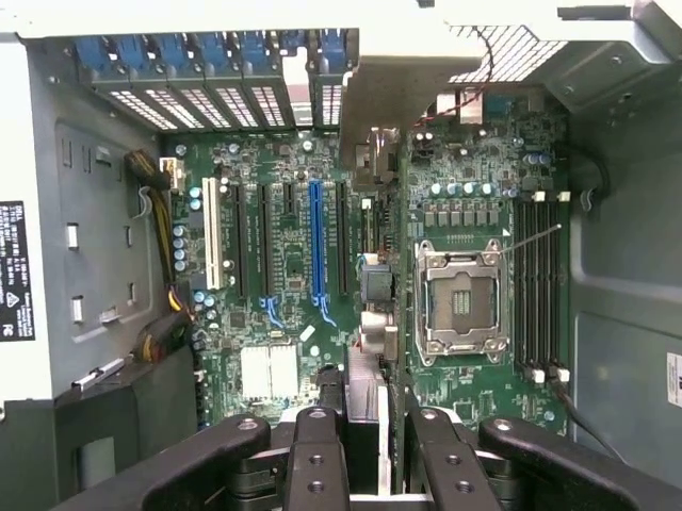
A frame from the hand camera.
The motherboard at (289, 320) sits 0.338 m from the camera.
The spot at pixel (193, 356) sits 0.338 m from the camera.
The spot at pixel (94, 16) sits 0.179 m from the camera.
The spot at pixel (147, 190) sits 0.292 m from the camera.
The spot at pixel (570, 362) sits 0.343 m from the camera.
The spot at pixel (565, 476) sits 0.085 m from the camera.
